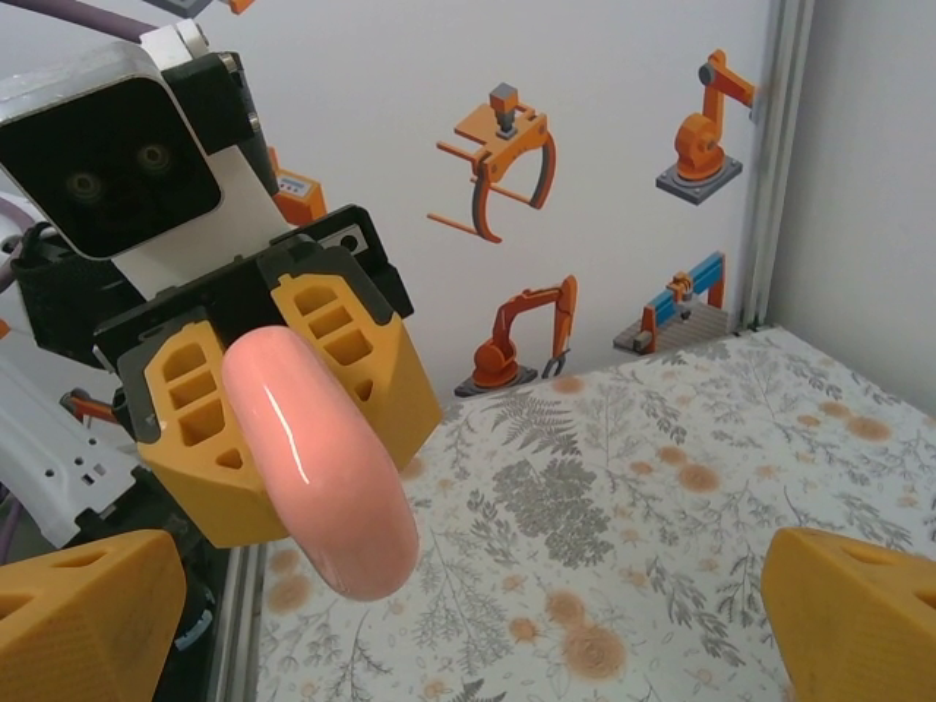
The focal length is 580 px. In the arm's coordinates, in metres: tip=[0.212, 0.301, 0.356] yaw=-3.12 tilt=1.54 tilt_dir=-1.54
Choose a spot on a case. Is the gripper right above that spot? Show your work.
Case: pixel (315, 461)
Spot straight below the gripper: below the picture
Error right in the picture: about -0.026 m
Error up in the picture: about 0.012 m
Picture right, in the arm's axes = (cos(yaw), sin(yaw)) = (cos(-3.12), sin(-3.12)) = (-1.000, -0.022)
Picture up, in the arm's axes = (-sin(yaw), cos(yaw)) = (0.022, -1.000)
Move = error right * picture right + error up * picture up = -0.026 * (-1.000, -0.022) + 0.012 * (0.022, -1.000) = (0.026, -0.011) m
Target = tip + move = (0.212, 0.301) + (0.026, -0.011) = (0.238, 0.290) m
Distance to move = sqrt(0.026^2 + (-0.011)^2) = 0.028 m
Lined up (within 0.02 m)? 0.028 >= 0.02, so no
